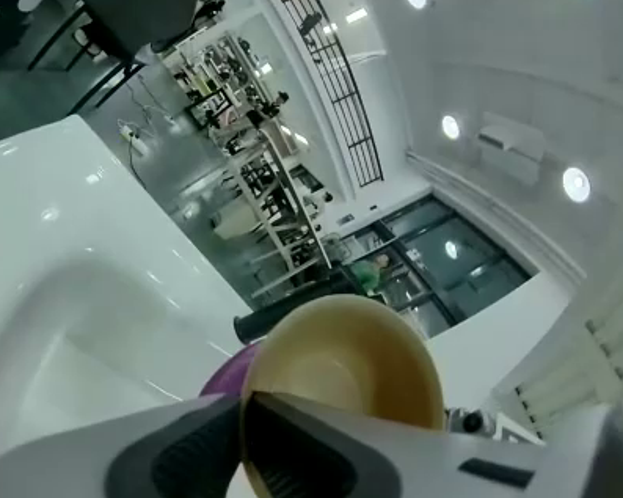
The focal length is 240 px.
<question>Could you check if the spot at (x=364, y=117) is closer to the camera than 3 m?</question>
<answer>no</answer>
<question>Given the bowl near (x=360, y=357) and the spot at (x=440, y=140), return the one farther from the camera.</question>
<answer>the spot at (x=440, y=140)</answer>
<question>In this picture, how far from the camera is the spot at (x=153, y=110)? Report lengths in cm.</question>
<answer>165.3 cm</answer>
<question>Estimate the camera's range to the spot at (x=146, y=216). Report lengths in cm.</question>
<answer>22.0 cm</answer>
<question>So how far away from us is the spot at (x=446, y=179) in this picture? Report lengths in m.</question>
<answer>5.476 m</answer>
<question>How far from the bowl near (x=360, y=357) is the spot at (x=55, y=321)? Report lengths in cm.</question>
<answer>19.4 cm</answer>
